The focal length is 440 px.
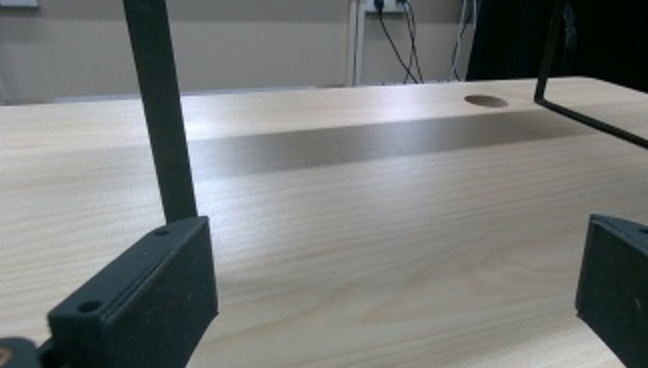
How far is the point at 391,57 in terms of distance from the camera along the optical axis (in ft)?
5.514

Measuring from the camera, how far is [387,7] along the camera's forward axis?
156.7 centimetres

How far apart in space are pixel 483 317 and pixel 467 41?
1803mm

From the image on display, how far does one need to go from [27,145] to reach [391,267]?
252 millimetres

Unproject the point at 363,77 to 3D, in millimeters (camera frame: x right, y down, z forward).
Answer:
(152, -406, 1674)

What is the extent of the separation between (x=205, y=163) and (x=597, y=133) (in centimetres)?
30.6

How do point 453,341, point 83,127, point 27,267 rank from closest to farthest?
1. point 453,341
2. point 27,267
3. point 83,127

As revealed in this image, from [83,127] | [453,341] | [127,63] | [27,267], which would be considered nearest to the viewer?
[453,341]

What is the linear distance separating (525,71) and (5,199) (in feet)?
4.692

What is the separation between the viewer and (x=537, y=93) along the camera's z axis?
0.414 meters

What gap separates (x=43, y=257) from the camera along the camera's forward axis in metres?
0.186

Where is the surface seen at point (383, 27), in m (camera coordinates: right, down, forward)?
(0.220, -0.575, 1.612)

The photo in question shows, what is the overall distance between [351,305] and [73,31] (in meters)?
1.434

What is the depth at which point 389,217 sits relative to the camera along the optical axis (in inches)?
8.42

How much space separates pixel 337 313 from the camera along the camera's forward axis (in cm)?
15.4

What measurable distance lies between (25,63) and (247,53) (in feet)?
2.021

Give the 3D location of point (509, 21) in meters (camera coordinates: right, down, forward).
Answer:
(0.591, -0.520, 1.363)

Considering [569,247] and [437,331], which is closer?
[437,331]

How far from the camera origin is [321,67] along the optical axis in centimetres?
158.1

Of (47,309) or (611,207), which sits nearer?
(47,309)

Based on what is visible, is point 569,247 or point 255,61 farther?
point 255,61

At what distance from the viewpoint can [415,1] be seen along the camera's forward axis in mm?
1610

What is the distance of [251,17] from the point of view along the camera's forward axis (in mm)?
1434
